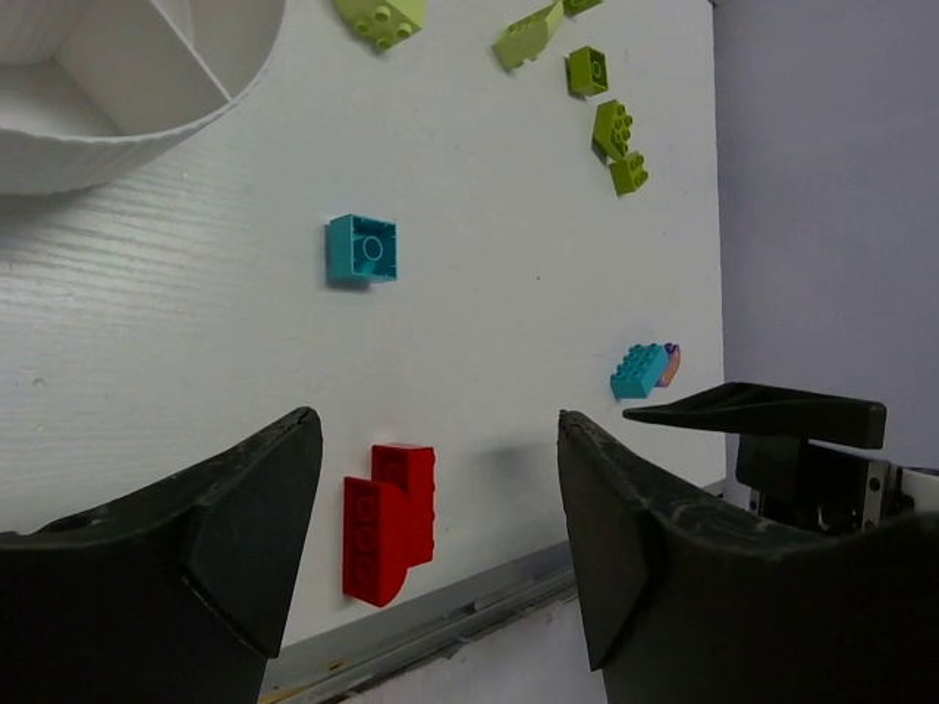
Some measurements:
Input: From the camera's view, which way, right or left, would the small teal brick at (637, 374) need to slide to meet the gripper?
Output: left
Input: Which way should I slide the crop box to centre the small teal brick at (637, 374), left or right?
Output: right
